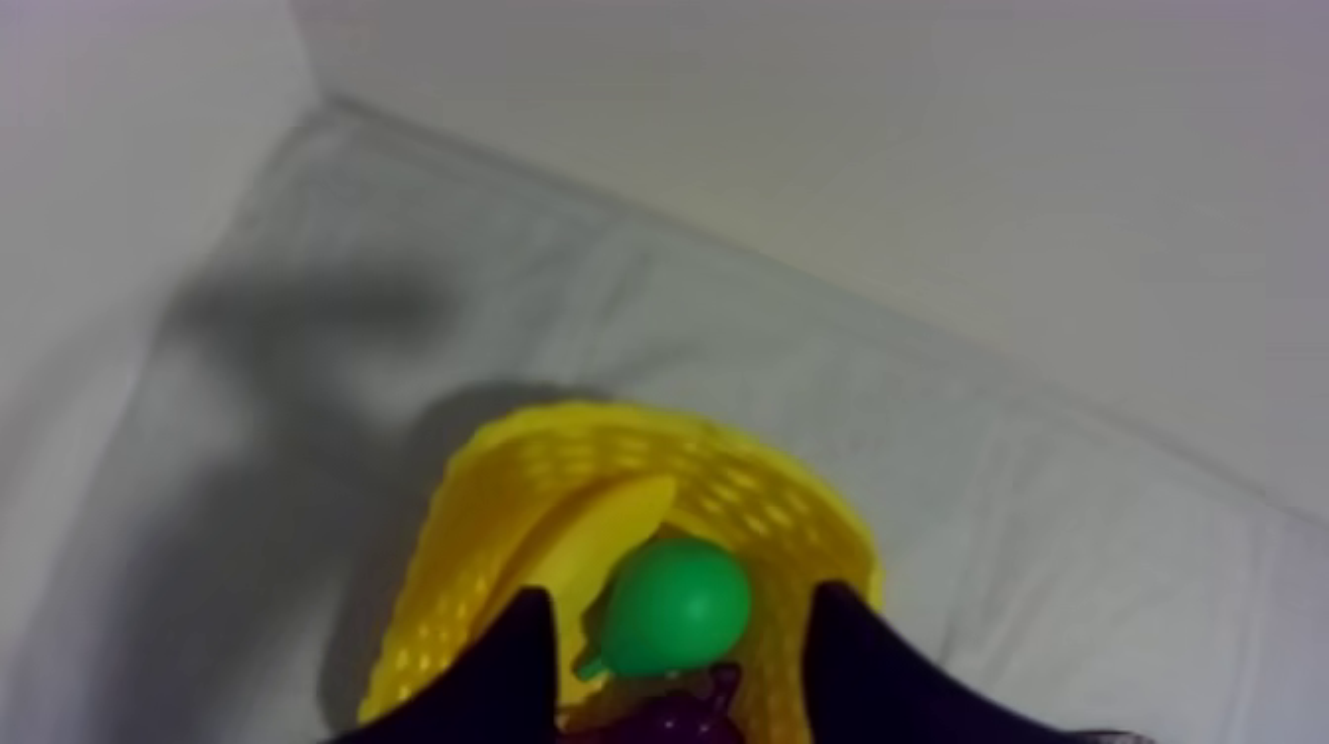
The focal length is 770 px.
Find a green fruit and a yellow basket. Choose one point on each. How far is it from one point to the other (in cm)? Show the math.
Green fruit: at (681, 592), depth ≈ 34.5 cm
Yellow basket: at (754, 505), depth ≈ 35.5 cm
Gap across the image ≈ 5.2 cm
Depth gap = 35.5 - 34.5 = 1.0 cm
Distance = √(gap across the image² + depth gap²) = √(5.2² + 1.0²) = 5.3 cm
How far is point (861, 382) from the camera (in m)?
0.470
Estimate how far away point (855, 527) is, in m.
0.325
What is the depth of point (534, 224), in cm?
46.7
